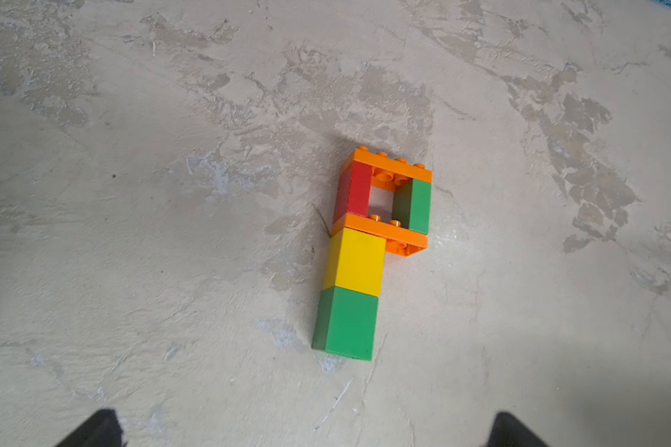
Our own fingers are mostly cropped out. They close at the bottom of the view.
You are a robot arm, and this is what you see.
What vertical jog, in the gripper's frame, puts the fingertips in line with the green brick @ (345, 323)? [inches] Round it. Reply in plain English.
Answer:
You'd move 3 inches down.
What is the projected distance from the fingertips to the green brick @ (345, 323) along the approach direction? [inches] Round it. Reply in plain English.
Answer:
About 5 inches along the axis.
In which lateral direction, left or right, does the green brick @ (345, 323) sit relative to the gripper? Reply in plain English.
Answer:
The green brick @ (345, 323)? right.
